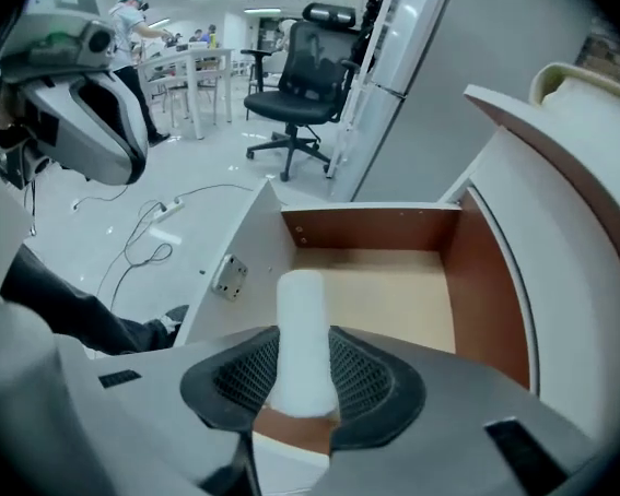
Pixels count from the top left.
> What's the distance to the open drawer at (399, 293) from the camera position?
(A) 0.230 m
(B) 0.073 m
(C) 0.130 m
(A)
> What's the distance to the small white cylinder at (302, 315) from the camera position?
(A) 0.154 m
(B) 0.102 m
(B)
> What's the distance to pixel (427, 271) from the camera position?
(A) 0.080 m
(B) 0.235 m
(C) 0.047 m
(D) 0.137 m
(B)
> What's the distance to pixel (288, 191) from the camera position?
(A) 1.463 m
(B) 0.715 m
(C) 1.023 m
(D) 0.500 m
(C)
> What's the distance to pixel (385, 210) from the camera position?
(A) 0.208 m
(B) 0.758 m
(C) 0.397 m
(A)
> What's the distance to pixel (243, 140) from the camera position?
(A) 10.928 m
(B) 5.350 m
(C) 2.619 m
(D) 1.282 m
(D)
